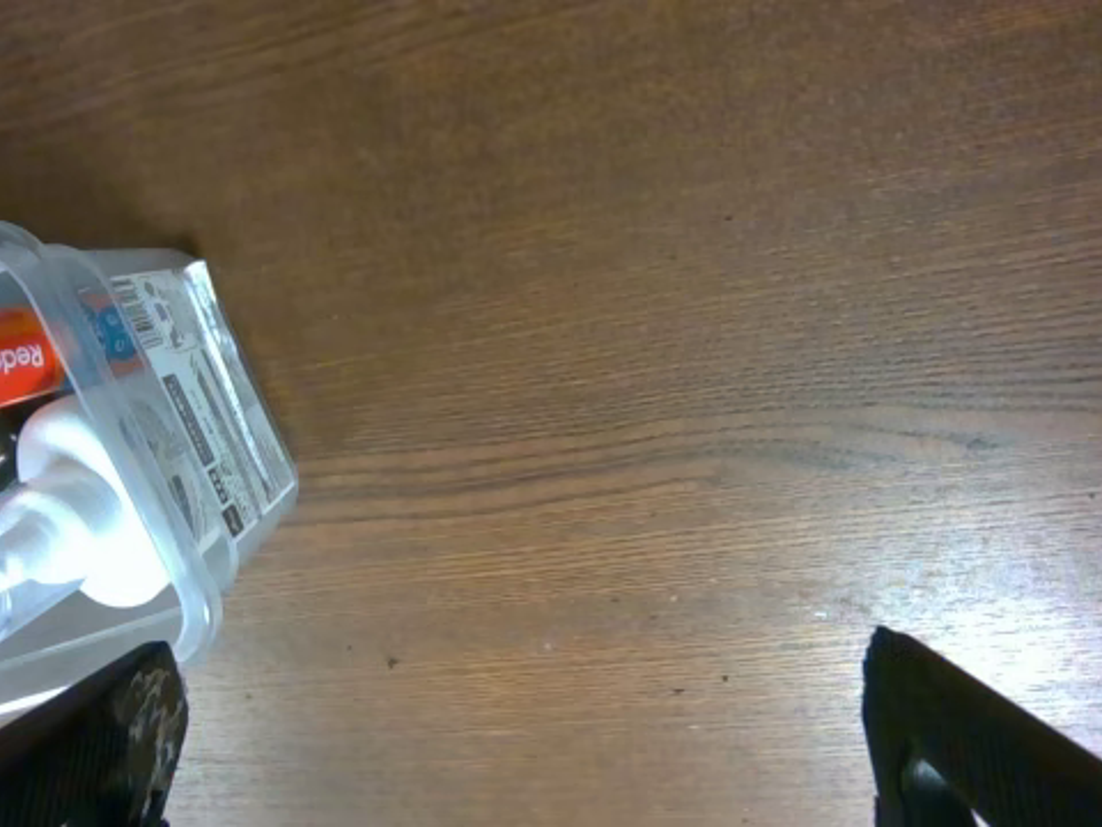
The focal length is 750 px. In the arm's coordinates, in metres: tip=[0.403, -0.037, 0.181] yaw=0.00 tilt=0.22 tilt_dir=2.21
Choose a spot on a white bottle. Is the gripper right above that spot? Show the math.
White bottle: pixel (49, 540)
Going straight down, the gripper lands at: (565, 378)
Gap right in the picture ≈ -0.120 m
Gap up in the picture ≈ -0.020 m
Picture right, in the arm's axes = (cos(yaw), sin(yaw)) = (cos(0.00), sin(0.00)) = (1.000, 0.000)
Picture up, in the arm's axes = (-sin(yaw), cos(yaw)) = (0.000, 1.000)
Move = gap right * picture right + gap up * picture up = -0.120 * (1.000, 0.000) + (-0.020) * (0.000, 1.000) = (-0.120, -0.020) m
Goal = tip + move = (0.403, -0.037) + (-0.120, -0.020) = (0.283, -0.057) m
Distance to move = sqrt((-0.120)^2 + (-0.020)^2) = 0.122 m
Lined up (within 0.02 m)? 0.122 >= 0.02, so no
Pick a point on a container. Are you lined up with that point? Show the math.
Container: pixel (212, 437)
Going straight down, the gripper lands at: (565, 378)
Gap right in the picture ≈ -0.113 m
Gap up in the picture ≈ -0.013 m
Picture right, in the arm's axes = (cos(yaw), sin(yaw)) = (cos(0.00), sin(0.00)) = (1.000, 0.000)
Picture up, in the arm's axes = (-sin(yaw), cos(yaw)) = (0.000, 1.000)
Move = gap right * picture right + gap up * picture up = -0.113 * (1.000, 0.000) + (-0.013) * (0.000, 1.000) = (-0.113, -0.013) m
Goal = tip + move = (0.403, -0.037) + (-0.113, -0.013) = (0.290, -0.050) m
Distance to move = sqrt((-0.113)^2 + (-0.013)^2) = 0.114 m
Lined up (within 0.02 m)? 0.114 >= 0.02, so no
